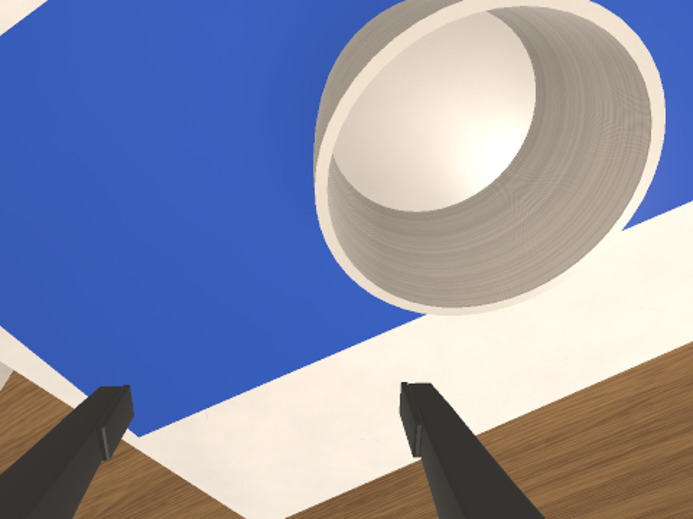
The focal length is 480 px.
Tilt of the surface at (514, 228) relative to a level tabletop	85°
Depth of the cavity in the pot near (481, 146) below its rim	6.6 cm
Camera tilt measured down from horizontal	56°
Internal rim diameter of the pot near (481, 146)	9.8 cm
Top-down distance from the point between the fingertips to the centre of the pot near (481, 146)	7.4 cm
